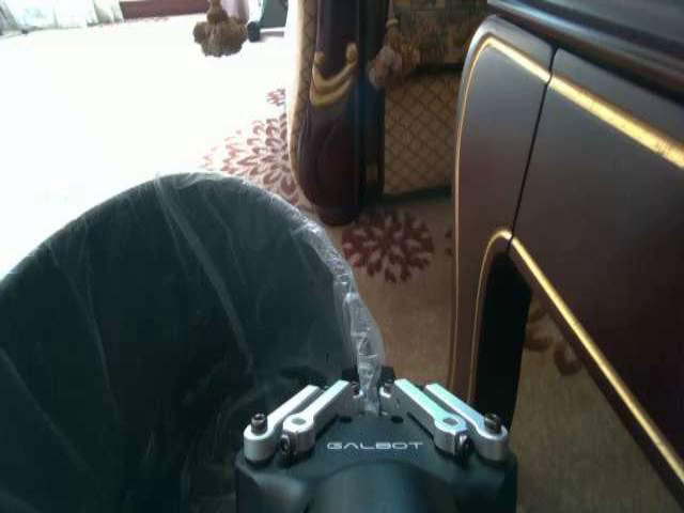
(1) Depth order question: does the surface at <636, 483> come after the surface at <314, 66> going away from the camera? Reply YES or NO.
Solution: NO
(2) Next, the distance between the surface at <237, 137> and the surface at <569, 79>. In centimetres, please.
Solution: 114.4 centimetres
(3) Estimate the real-world distance between the surface at <646, 113> and the surface at <314, 66>. In centimetres, please.
Solution: 60.1 centimetres
(4) Is it the surface at <237, 137> or the surface at <126, 36> that's farther from the camera?
Solution: The surface at <126, 36>
